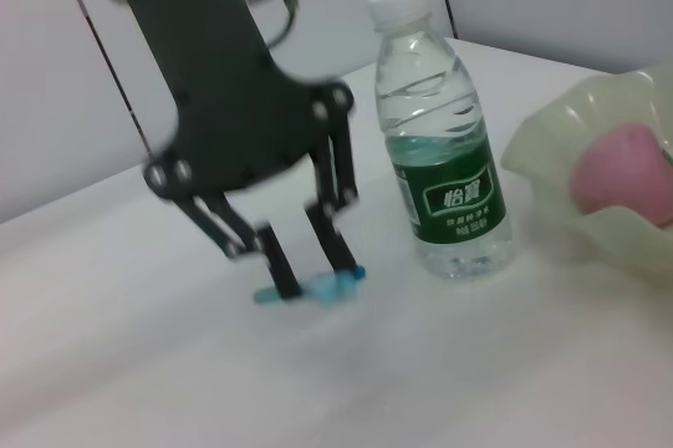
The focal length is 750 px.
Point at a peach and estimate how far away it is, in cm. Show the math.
Pixel: (626, 173)
Edges: (583, 212), (667, 160)
Span in pixels = √((667 - 583)² + (212 - 160)²) = 99 px
Actual span ≈ 5.6 cm
Depth = focal length · actual span / span in pixels = 750 · 5.6 / 99 = 42.4 cm
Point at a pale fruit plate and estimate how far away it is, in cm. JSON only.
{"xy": [549, 152], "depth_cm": 48.9}
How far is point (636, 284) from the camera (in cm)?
41.3
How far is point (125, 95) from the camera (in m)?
0.840
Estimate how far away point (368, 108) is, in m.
0.792
